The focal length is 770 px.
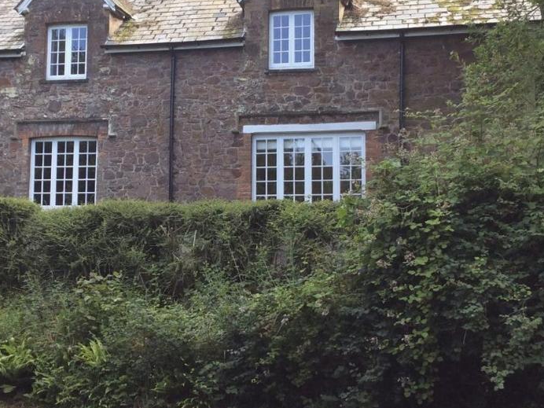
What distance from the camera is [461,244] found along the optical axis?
7920 millimetres

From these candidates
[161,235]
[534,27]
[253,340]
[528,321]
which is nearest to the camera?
[528,321]

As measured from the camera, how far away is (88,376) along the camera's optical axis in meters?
9.57

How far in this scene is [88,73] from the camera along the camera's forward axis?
19017 mm

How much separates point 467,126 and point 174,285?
16.3 ft

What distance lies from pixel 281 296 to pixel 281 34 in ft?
35.8

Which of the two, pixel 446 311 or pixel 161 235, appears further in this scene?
pixel 161 235

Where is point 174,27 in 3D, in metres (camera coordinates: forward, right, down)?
(19.12, -2.46, -4.43)

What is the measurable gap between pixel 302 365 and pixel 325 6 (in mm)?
11718

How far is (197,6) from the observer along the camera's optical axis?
65.2ft

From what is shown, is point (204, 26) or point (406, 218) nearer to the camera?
point (406, 218)

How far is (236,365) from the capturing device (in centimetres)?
876

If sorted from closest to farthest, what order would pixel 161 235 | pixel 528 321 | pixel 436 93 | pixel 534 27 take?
pixel 528 321 < pixel 161 235 < pixel 534 27 < pixel 436 93

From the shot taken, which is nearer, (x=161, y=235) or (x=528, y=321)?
(x=528, y=321)

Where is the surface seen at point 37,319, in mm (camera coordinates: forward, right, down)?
(10988, -3380, 1663)

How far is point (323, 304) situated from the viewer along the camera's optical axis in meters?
8.31

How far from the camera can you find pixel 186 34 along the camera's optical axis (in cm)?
1872

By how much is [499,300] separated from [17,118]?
576 inches

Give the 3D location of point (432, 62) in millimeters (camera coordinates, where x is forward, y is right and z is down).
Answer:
(17399, 3614, -3191)

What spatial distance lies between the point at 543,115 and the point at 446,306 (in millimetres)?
2938

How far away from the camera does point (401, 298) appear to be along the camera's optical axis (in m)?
7.81

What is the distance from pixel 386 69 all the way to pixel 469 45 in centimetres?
188

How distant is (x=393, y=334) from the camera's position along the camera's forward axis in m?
7.98
